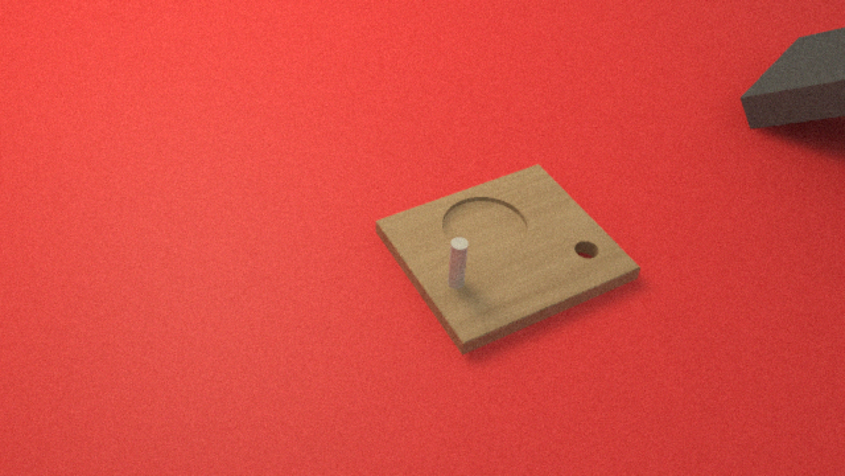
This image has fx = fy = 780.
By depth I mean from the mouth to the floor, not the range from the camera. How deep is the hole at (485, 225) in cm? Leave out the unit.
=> 0.3
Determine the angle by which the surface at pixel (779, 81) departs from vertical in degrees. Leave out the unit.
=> 54
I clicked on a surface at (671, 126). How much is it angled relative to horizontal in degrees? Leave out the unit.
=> 0
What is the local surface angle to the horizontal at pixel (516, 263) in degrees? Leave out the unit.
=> 0
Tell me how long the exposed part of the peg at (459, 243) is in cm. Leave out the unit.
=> 2.8
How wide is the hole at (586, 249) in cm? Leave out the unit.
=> 1.3
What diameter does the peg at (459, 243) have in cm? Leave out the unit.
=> 0.8
